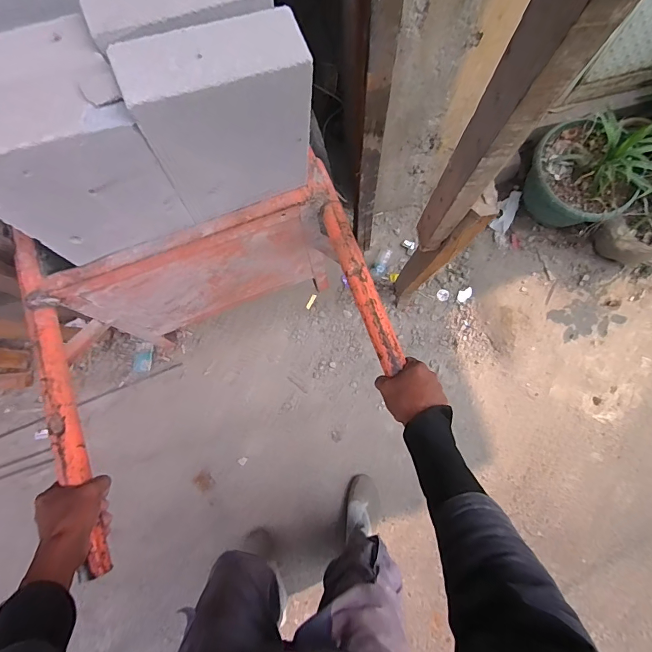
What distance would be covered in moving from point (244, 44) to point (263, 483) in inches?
48.43

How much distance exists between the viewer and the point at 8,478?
1391 mm

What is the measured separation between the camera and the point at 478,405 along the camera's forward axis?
1.35 meters

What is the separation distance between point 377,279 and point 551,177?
0.63 m

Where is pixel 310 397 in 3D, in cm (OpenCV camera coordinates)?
(-5.0, 24.1, 139.3)

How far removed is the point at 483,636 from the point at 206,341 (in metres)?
1.24

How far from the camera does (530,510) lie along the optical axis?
1264mm

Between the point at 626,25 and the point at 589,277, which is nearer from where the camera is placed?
the point at 626,25

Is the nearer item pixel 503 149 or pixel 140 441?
pixel 503 149

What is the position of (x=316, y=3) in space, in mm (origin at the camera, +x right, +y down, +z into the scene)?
(-38, -1344, 1624)

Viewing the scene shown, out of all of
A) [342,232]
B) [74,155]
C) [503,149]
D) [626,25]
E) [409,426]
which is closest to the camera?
[503,149]

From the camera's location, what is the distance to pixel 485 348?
137.6 cm

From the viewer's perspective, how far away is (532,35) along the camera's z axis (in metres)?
0.28

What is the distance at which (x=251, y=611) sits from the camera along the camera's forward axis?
69.2 centimetres

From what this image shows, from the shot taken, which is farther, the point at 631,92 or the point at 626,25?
the point at 631,92

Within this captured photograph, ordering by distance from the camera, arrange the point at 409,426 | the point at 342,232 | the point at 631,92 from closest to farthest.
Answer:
the point at 409,426 → the point at 342,232 → the point at 631,92

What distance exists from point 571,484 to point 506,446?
227 mm

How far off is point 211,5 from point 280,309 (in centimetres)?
106.3

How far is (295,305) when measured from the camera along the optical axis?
4.747 feet

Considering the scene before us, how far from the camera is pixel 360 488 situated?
128.9cm

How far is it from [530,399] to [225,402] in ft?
3.39

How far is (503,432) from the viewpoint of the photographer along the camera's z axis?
1.32 m

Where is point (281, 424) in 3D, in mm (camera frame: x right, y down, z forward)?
(-147, 331, 1384)
